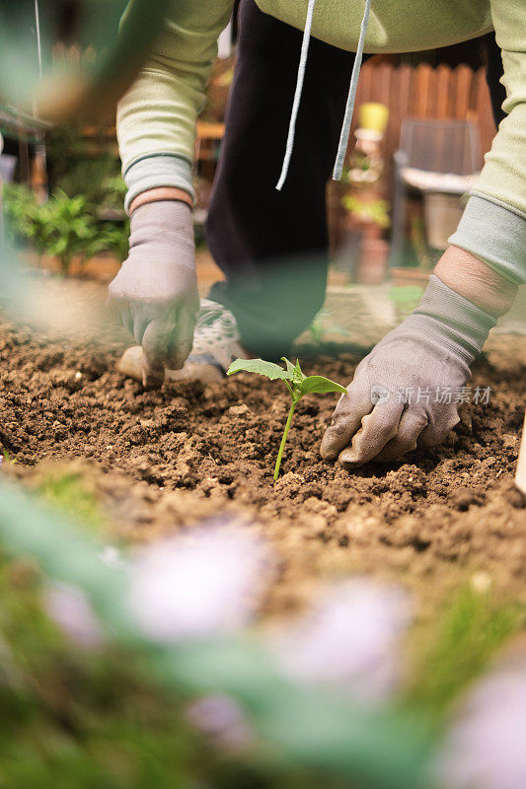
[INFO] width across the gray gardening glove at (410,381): 4.5 in.
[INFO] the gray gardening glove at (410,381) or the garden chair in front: The gray gardening glove.
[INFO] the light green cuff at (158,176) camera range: 39.4 in.
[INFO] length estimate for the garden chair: 29.7 in.
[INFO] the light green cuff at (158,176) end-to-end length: 3.2 in.
